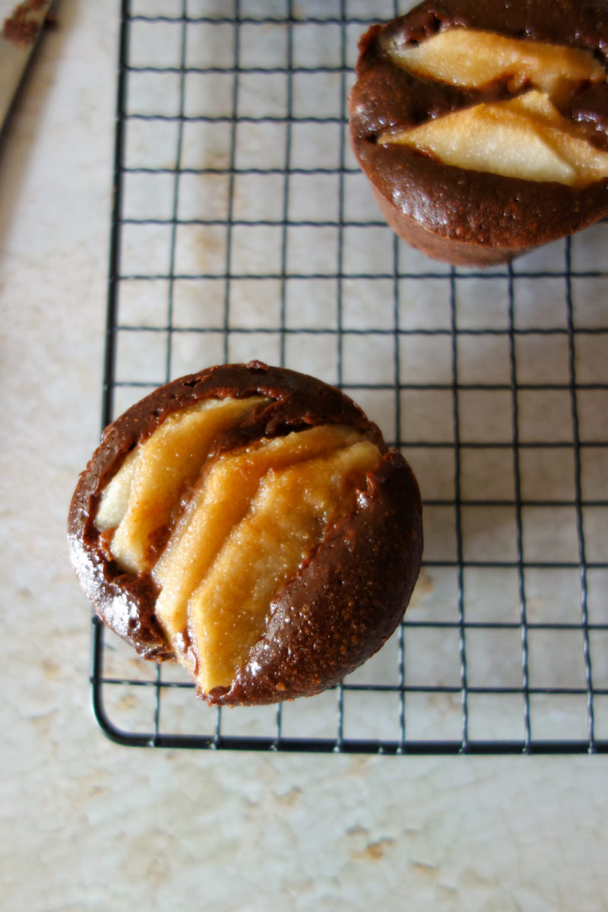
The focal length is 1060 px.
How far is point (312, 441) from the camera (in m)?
0.232
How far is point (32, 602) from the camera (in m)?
0.289
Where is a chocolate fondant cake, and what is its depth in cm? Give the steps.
Position in the image: (249, 532)
Opposite edges: (87, 466), (407, 597)
Size in pixels = √((407 − 87)² + (597 − 466)²) = 346 px
Real size ≈ 7.6 cm
Distance = focal length × real size ÷ size in pixels = 1060 × 7.6 ÷ 346 = 23.3 cm
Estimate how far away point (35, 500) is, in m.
0.292
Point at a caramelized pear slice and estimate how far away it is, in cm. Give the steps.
Position in the image: (270, 555)
Opposite edges: (197, 681), (365, 441)
Size in pixels = √((365 − 197)² + (681 − 441)²) = 293 px
Real size ≈ 6.3 cm
Distance = focal length × real size ÷ size in pixels = 1060 × 6.3 ÷ 293 = 22.8 cm
